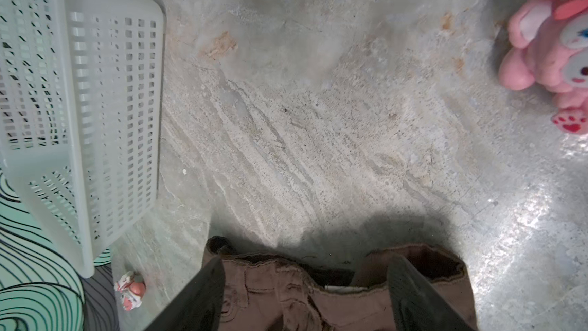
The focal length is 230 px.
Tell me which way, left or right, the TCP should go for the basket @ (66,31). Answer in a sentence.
For the basket, it's left.
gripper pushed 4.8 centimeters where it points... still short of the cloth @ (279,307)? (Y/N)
Y
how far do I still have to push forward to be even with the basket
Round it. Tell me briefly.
12 centimeters from the fingertips.
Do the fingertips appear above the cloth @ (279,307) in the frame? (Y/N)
Y.
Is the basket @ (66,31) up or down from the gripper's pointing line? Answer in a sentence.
Move up.
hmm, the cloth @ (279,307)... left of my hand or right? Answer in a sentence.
Pretty sure it's left.
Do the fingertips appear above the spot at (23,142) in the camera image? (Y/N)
N.
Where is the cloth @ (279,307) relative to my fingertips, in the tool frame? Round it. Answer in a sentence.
The gripper should go 3 centimeters to the left, 18 centimeters down and 9 centimeters forward.
